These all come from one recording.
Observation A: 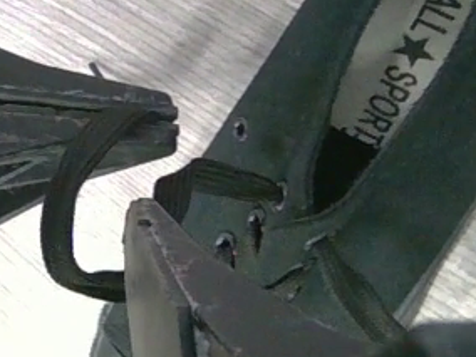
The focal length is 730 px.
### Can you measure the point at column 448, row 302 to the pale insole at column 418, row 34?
9.3 cm

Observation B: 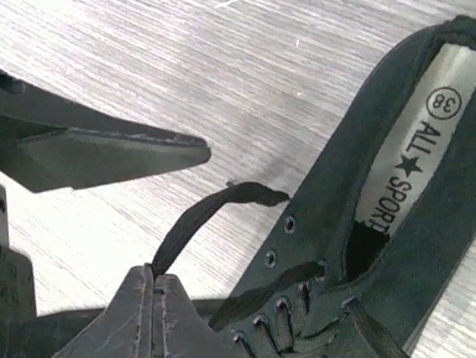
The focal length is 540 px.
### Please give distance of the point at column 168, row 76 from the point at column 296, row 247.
13.3 cm

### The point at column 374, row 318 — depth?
21.2 cm

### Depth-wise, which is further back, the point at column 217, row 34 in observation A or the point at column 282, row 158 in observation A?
the point at column 217, row 34 in observation A

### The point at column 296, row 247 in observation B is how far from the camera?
23.7 cm

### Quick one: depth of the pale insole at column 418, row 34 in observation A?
22.2 cm

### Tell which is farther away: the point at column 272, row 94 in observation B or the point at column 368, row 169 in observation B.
the point at column 272, row 94 in observation B

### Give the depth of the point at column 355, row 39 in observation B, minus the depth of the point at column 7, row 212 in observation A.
7.3 cm

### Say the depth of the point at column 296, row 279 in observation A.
21.7 cm

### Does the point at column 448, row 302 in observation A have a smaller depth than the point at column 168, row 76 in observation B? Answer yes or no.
yes

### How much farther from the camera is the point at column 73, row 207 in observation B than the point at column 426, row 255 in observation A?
13.1 cm

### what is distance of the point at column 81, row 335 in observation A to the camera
33.7 cm

